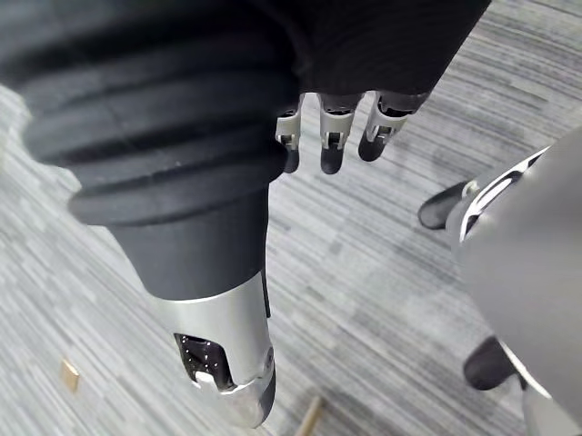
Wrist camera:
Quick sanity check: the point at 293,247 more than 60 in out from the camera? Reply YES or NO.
NO.

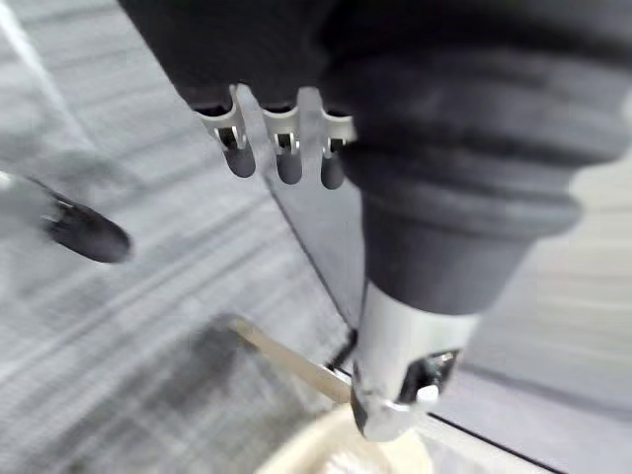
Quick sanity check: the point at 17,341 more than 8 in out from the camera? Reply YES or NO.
YES.

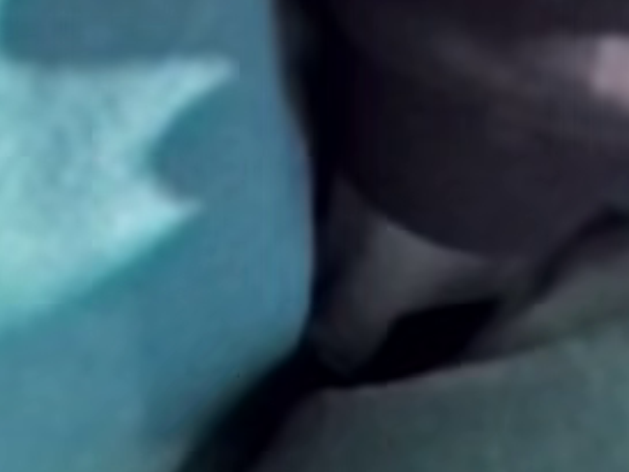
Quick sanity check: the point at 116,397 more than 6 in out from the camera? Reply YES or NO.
NO.

